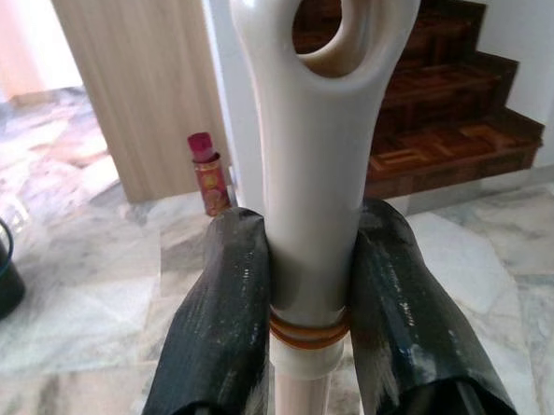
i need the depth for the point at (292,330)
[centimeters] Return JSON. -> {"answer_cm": 8.8}
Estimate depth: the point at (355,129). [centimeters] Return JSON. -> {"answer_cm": 6.7}
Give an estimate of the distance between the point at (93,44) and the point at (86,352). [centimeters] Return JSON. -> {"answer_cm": 94.4}
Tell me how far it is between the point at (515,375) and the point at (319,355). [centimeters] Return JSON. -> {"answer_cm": 96.0}
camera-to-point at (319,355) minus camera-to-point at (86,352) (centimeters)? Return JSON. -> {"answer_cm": -89.4}
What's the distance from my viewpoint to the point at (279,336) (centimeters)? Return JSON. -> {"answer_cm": 8.9}
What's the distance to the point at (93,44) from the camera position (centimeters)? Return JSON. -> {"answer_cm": 123.2}
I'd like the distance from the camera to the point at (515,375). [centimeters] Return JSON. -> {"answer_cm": 83.9}
